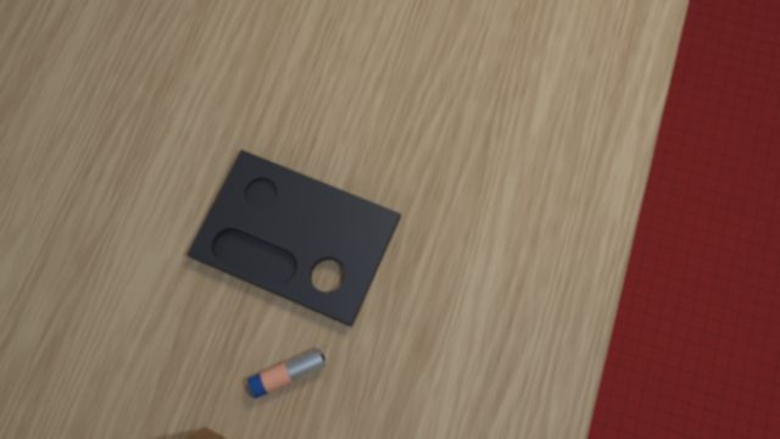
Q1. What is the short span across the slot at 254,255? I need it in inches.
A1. approx. 1 inch

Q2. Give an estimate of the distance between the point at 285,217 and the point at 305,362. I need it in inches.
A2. approx. 4 inches

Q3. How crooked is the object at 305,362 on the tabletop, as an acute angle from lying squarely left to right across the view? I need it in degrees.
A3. approx. 24 degrees

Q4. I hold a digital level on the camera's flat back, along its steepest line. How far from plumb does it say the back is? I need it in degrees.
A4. approx. 74 degrees

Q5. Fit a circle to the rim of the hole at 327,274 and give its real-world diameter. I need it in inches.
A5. approx. 1 inch

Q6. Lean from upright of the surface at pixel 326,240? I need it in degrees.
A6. approx. 90 degrees

